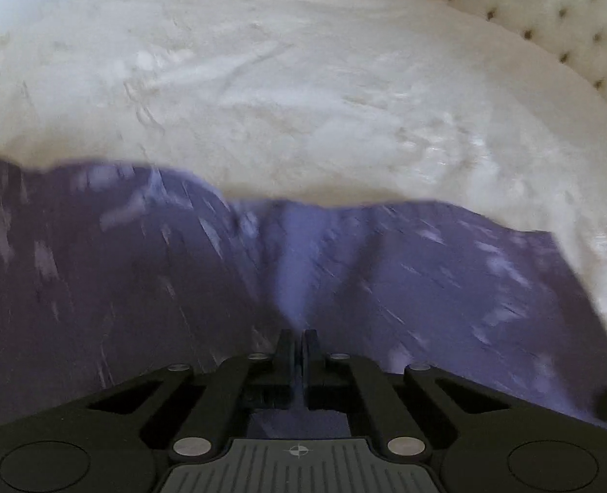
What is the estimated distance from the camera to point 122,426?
6.2cm

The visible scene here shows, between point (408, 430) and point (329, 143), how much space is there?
0.29 metres

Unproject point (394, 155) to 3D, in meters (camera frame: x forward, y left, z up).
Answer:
(0.344, -0.089, 0.089)

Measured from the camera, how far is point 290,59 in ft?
1.50

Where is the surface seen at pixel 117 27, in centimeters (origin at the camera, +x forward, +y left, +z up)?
(44.3, 28.8, 34.6)

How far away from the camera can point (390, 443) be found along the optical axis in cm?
6.1

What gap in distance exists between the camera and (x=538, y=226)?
12.60 inches

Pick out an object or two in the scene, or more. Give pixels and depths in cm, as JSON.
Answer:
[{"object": "bed", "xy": [302, 93], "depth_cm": 38.5}]

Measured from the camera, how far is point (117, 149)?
261mm

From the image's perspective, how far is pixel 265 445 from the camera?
0.06 metres

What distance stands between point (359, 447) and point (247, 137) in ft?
0.93

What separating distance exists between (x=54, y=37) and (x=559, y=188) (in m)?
0.78

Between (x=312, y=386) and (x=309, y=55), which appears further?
(x=309, y=55)

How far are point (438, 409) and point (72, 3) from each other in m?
0.87

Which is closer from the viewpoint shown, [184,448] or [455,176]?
[184,448]

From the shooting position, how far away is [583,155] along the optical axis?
1.793 feet

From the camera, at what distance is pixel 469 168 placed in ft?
1.18

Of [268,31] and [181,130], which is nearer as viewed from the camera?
[181,130]
